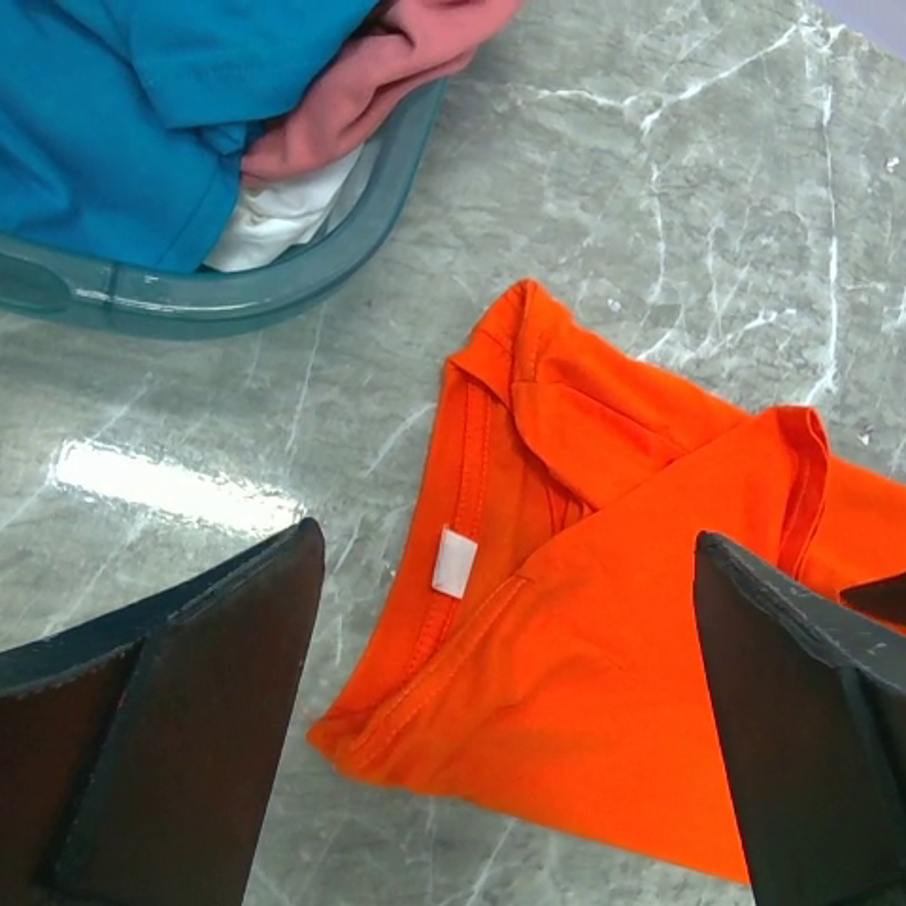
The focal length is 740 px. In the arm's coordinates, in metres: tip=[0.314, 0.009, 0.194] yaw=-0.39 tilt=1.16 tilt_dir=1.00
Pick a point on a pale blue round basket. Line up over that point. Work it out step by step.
Pale blue round basket: pixel (161, 302)
Where the gripper would land: (354, 593)
Error right in the picture: about -0.078 m
Error up in the picture: about 0.080 m
Picture right, in the arm's axes = (cos(yaw), sin(yaw)) = (cos(-0.39), sin(-0.39)) = (0.925, -0.380)
Picture up, in the arm's axes = (-sin(yaw), cos(yaw)) = (0.380, 0.925)
Move = error right * picture right + error up * picture up = -0.078 * (0.925, -0.380) + 0.080 * (0.380, 0.925) = (-0.042, 0.104) m
Target = tip + move = (0.314, 0.009) + (-0.042, 0.104) = (0.272, 0.113) m
Distance to move = sqrt((-0.042)^2 + 0.104^2) = 0.112 m
Lined up to begin with (within 0.02 m)? 0.112 >= 0.02, so no
